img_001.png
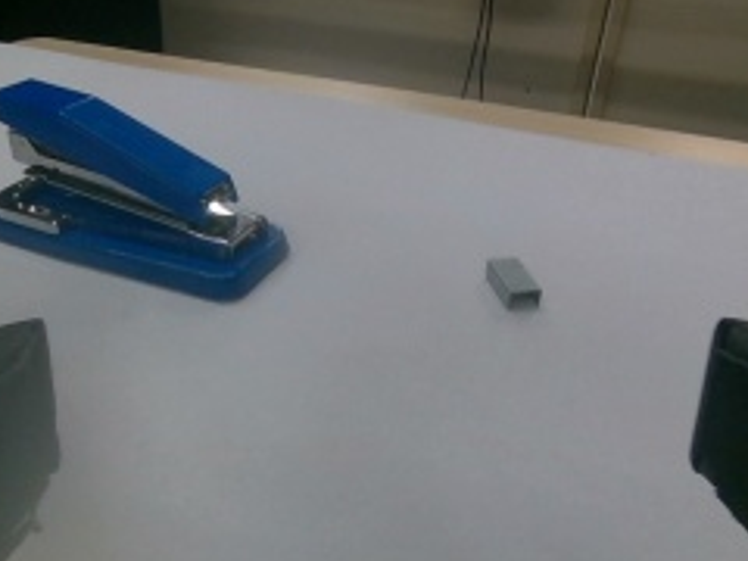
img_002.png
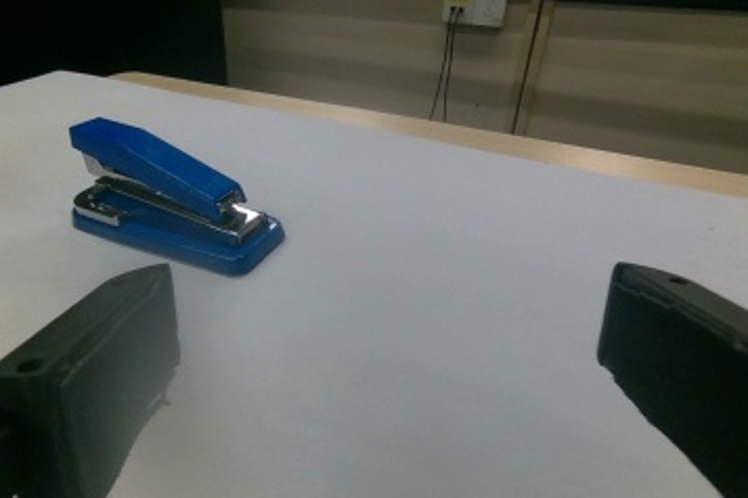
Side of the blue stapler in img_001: left.
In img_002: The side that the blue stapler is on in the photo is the left.
